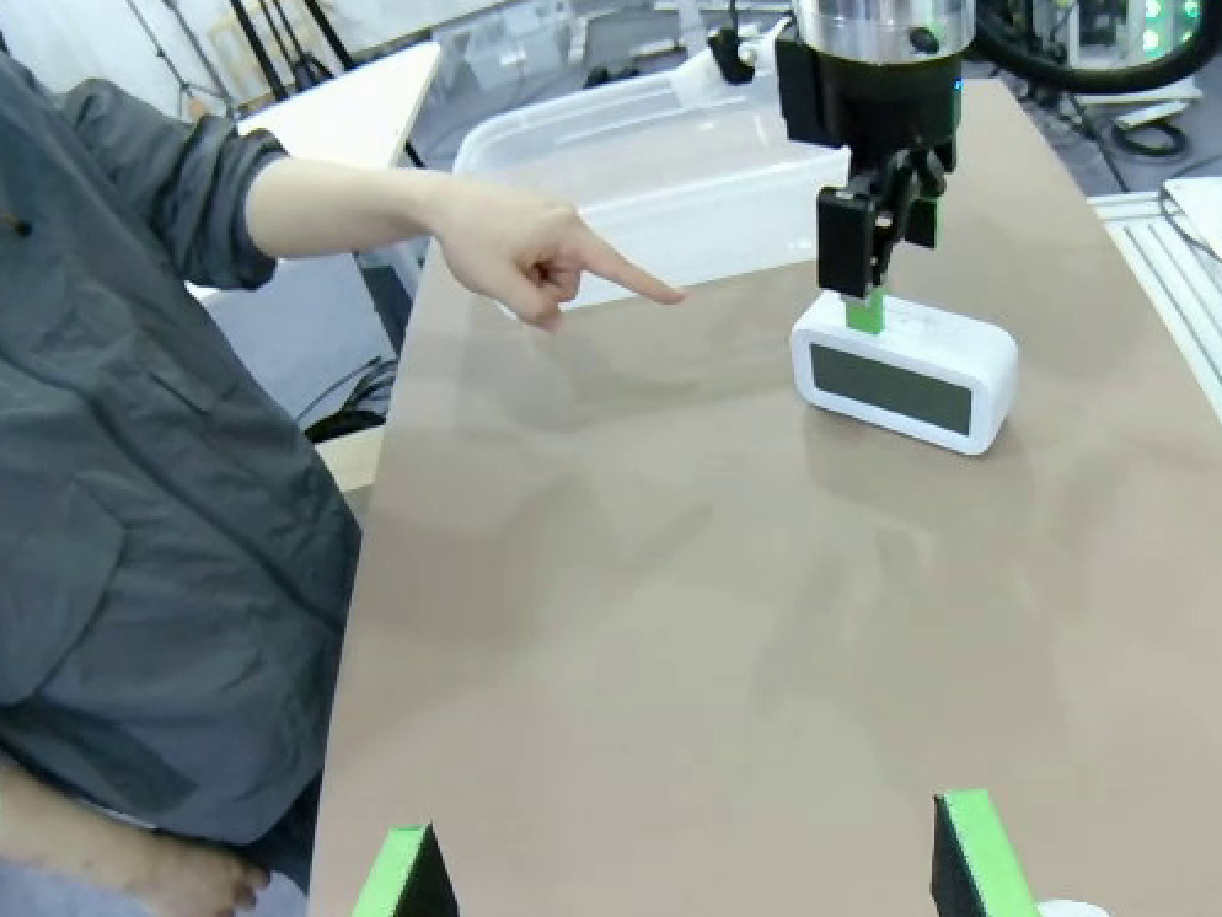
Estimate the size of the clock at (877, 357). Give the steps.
Physical span: about 13.9 cm
Edge pixels: (796, 331), (1011, 400)
Span in the image = sqrt((1011 - 796)^2 + (400 - 331)^2) = 226 px
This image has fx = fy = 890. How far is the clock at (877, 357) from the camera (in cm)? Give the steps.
Distance = focal length * physical span / span in the image = 890 * 13.9 / 226 = 54.7 cm
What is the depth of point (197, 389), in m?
0.534
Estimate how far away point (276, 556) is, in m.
0.595
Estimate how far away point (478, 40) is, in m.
3.140
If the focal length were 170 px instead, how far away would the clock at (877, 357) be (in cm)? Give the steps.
Distance = focal length * physical span / span in the image = 170 * 13.9 / 226 = 10.5 cm
